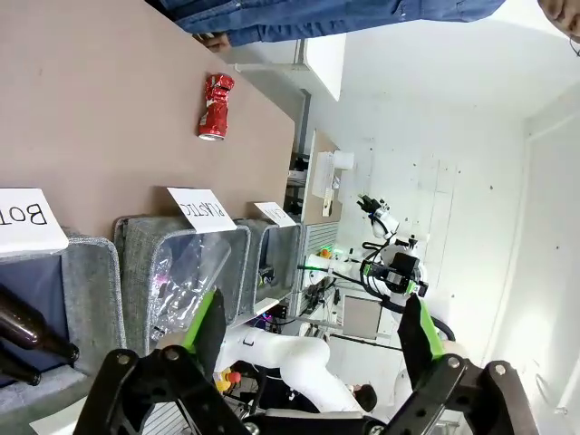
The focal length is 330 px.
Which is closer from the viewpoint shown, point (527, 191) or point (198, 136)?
point (198, 136)

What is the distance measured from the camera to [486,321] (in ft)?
10.236

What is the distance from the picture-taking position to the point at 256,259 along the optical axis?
75.2 cm

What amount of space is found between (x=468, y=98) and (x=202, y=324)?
11.604ft

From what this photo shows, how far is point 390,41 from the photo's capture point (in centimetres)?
226.4

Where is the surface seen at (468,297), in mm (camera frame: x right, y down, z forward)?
(1978, 834, 3207)

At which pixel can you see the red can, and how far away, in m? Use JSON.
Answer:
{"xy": [214, 106], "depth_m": 0.599}

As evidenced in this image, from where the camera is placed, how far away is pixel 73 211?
381 millimetres

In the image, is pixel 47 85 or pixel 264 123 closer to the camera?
pixel 47 85

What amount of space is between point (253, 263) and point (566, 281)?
99.33 inches

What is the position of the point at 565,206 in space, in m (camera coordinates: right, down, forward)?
(2.288, -0.133, 2.040)

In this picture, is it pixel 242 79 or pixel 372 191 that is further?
pixel 372 191

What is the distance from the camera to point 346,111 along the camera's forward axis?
366.3 centimetres

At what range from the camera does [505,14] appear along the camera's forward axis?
140.5 cm

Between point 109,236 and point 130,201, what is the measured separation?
0.066 metres

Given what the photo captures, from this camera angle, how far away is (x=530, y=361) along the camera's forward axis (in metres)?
2.114

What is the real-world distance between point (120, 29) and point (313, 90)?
3505mm

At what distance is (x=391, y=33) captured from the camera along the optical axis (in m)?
2.150
